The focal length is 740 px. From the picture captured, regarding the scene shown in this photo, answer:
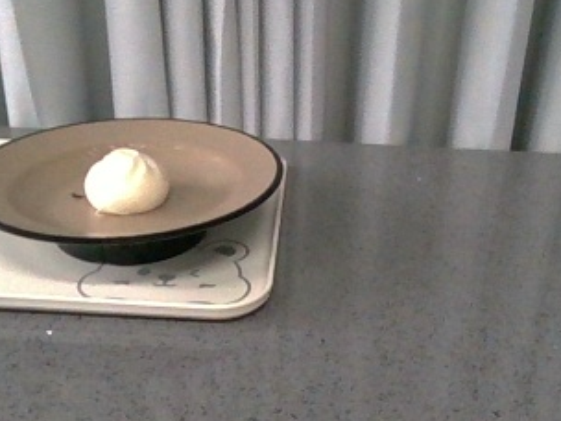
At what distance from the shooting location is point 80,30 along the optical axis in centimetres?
73.0

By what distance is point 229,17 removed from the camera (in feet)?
2.25

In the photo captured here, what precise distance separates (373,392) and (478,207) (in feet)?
0.89

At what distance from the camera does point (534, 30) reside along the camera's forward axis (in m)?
0.71

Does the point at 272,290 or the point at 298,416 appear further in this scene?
the point at 272,290

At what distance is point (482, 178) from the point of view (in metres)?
0.67

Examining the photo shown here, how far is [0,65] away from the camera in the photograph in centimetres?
73.3

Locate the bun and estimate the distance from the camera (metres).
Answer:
[126, 181], 0.505 metres

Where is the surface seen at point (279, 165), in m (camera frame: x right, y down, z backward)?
(-0.001, -0.032, -0.536)

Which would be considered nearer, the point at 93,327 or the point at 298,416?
the point at 298,416

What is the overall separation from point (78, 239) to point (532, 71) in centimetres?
49.6

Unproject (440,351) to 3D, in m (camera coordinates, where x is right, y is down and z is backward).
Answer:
(0.092, 0.082, -0.419)

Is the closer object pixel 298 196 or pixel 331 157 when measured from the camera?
pixel 298 196

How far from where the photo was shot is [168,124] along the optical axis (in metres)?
0.62

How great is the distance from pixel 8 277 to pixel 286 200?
0.23 m

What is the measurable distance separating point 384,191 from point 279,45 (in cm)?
17.4

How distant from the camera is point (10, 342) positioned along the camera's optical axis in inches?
16.27

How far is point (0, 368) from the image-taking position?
0.39 m
